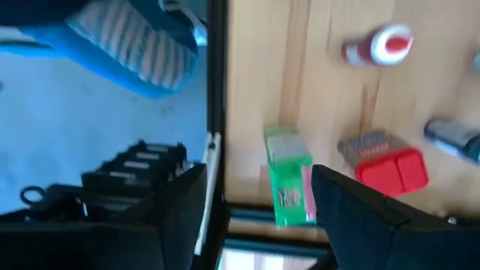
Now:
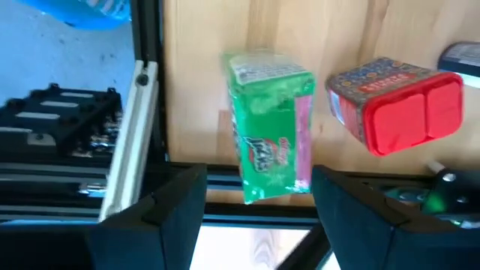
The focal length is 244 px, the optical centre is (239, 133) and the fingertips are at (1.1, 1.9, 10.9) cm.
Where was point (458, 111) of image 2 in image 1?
[423, 173]
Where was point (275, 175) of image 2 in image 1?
[293, 210]
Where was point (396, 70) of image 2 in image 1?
[384, 140]
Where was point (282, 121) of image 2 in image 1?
[295, 180]
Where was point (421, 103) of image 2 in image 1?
[394, 167]
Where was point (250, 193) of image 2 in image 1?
[279, 220]
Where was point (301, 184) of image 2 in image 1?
[309, 216]
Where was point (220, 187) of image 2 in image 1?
[261, 221]
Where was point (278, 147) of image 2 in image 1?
[294, 194]
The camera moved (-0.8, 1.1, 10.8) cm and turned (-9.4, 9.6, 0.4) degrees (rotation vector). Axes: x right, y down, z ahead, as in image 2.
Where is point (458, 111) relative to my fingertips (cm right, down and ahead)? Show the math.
Match in image 1: (423, 173)
Lens distortion: small
Without the rotation = (423, 173) rotated by (9.4, -9.6, -0.4) degrees = (364, 130)
Disparity in x = 364 - 458 = -94 px
Pixels from centre = 364 - 239 = 125 px
Depth = (focal length * move right - pixels from centre * move ahead) / disparity = (244 * (-0.8) - 125 * 10.8) / (-94) = (-195.2 - 1350) / (-94) = -1545.2 / (-94) = 16.4 cm
Right of the camera ≈ 14.9 cm
Down from the camera ≈ -1.5 cm
Offset = (right, down, depth) - fingertips = (14.9, -1.5, 16.4) - (1.1, 1.9, 10.9) = (13.8, -3.4, 5.5) cm
Between the fingers? no
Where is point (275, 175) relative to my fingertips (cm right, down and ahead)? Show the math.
Match in image 1: (293, 210)
Lens distortion: small
Without the rotation = (293, 210) rotated by (9.4, -9.6, -0.4) degrees = (250, 166)
Disparity in x = 250 - 275 = -25 px
Pixels from centre = 250 - 239 = 11 px
Depth = (focal length * move right - pixels from centre * move ahead) / disparity = (244 * (-0.8) - 11 * 10.8) / (-25) = (-195.2 - 118.8) / (-25) = -314 / (-25) = 12.6 cm
Right of the camera = (x - centre x) * depth / focal length = (275 - 239) * 12.6 / 244 = 1.9 cm
Down from the camera = (y - centre y) * depth / focal length = (175 - 133) * 12.6 / 244 = 2.2 cm
Offset = (right, down, depth) - fingertips = (1.9, 2.2, 12.6) - (1.1, 1.9, 10.9) = (0.8, 0.3, 1.7) cm
Between the fingers? maybe
